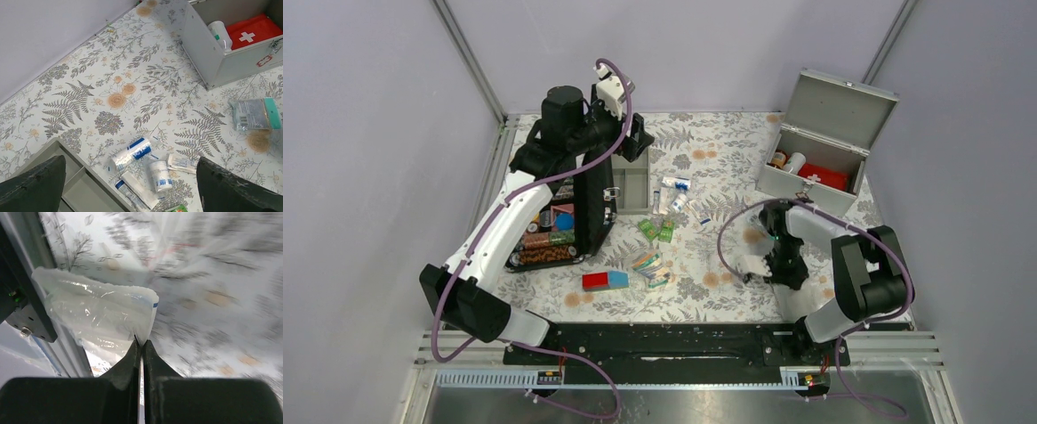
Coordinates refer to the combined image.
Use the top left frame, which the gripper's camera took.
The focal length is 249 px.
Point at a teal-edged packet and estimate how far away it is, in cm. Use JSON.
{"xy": [255, 113], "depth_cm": 52.5}
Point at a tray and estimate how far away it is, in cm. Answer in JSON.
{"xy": [94, 202], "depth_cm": 46.7}
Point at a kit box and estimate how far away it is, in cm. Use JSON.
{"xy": [233, 65], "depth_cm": 50.5}
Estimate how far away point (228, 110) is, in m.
0.546
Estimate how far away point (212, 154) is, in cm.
50.4
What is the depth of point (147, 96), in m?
0.565
